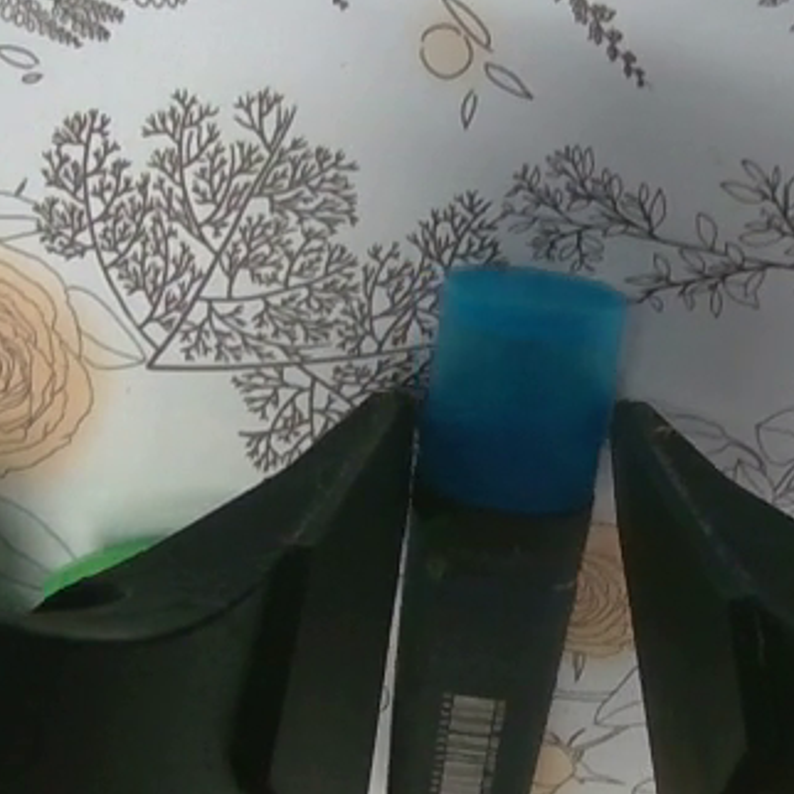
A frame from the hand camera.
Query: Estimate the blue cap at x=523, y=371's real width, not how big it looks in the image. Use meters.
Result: 0.026
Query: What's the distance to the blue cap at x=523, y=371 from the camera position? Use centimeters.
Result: 13.1
